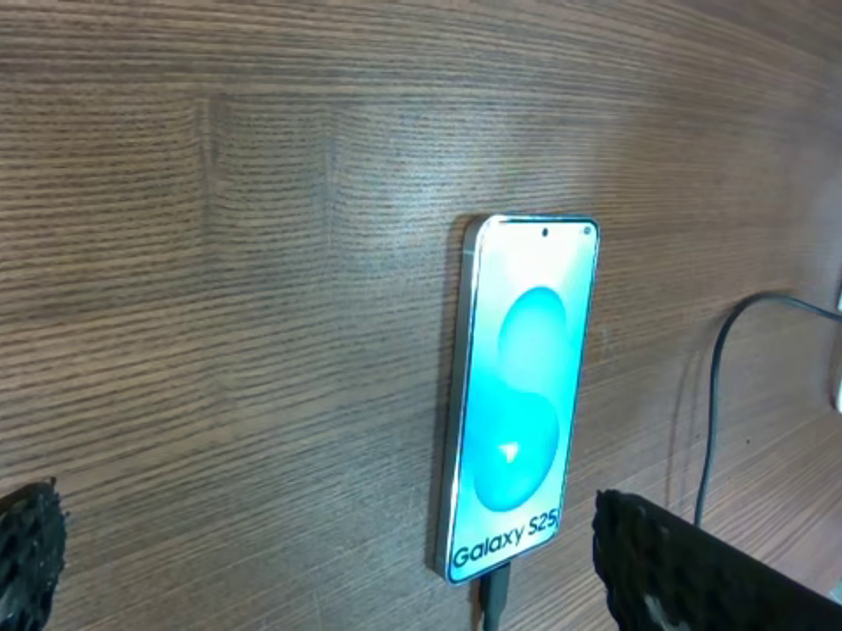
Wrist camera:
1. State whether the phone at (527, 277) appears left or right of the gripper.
I'd say right.
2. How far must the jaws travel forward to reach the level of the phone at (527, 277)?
Looks like 0.122 metres.
